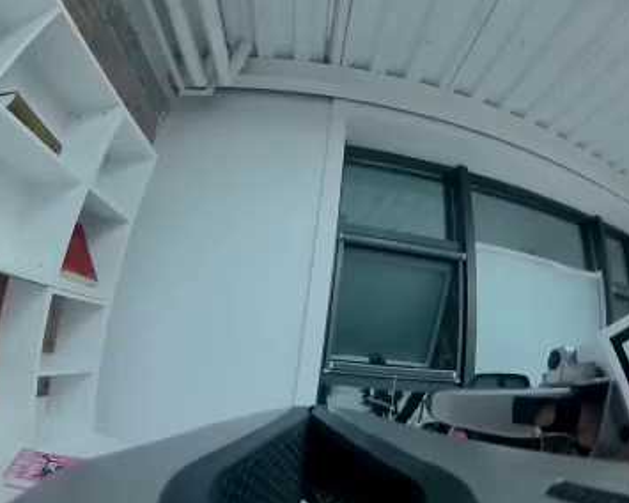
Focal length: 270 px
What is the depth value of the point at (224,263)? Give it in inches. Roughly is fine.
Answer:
Approx. 48 inches.
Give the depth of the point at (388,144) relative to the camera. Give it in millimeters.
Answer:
Approx. 1872 millimeters.
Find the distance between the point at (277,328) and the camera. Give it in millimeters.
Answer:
Approx. 1165 millimeters.
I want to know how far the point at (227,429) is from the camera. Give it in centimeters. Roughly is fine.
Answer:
Approx. 8 centimeters.
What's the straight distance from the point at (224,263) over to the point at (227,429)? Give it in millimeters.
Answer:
Approx. 1215 millimeters.
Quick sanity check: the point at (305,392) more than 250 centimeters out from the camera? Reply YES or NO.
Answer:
NO.
